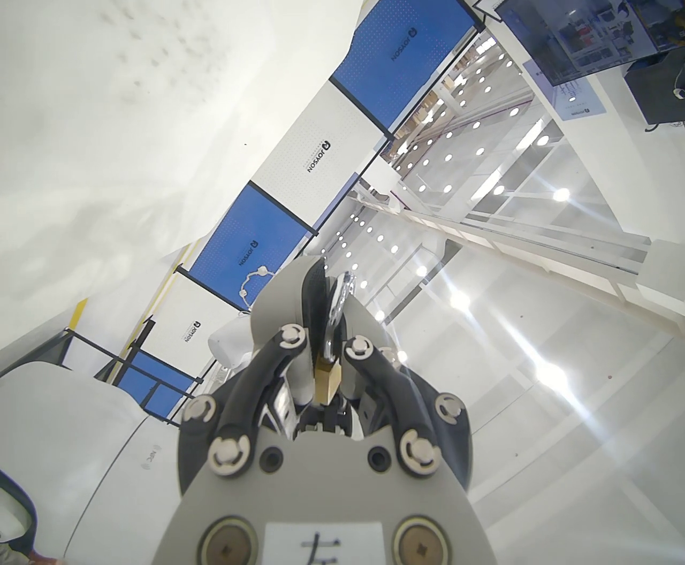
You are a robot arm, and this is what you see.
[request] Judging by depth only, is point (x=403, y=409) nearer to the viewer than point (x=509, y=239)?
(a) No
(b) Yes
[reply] (b)
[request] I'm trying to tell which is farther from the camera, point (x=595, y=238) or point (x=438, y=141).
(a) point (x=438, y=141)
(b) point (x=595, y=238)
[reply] (a)
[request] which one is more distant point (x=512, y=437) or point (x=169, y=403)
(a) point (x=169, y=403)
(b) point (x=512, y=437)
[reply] (b)
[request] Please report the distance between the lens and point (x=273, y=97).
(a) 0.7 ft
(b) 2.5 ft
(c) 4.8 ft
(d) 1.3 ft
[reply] (d)
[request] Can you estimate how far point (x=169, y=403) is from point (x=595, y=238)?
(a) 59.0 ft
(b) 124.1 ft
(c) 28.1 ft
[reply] (c)
